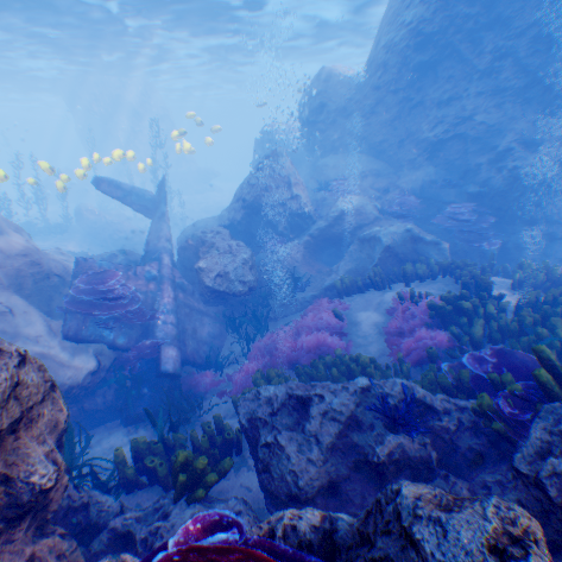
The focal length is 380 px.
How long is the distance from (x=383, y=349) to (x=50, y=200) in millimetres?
43331

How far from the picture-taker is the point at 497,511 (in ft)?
6.75

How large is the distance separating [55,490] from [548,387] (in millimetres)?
5043

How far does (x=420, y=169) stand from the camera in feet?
49.9

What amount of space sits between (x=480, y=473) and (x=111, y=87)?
1787 inches

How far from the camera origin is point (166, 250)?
1227 cm

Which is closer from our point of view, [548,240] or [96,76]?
[548,240]

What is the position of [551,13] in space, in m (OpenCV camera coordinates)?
(7.98, -7.95, 12.00)

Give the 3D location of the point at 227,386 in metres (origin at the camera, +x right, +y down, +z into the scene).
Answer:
(-1.39, 2.69, 9.62)

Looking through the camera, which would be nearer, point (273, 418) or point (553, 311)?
point (273, 418)

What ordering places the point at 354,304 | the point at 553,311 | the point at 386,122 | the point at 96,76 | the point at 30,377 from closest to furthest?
the point at 30,377
the point at 553,311
the point at 354,304
the point at 386,122
the point at 96,76

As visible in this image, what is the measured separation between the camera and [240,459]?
5999 mm

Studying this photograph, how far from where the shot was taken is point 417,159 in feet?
50.4

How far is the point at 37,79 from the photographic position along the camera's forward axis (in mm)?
37067

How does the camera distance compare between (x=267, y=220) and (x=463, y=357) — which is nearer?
(x=463, y=357)

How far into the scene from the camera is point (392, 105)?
50.7ft

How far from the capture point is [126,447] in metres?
7.60

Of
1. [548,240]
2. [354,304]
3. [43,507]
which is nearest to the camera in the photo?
[43,507]

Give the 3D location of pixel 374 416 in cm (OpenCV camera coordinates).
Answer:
(108, 159, 460)

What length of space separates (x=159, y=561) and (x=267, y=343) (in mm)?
8245

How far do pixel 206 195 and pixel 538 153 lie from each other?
1423 inches

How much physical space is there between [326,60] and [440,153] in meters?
27.4

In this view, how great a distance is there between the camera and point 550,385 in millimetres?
4146
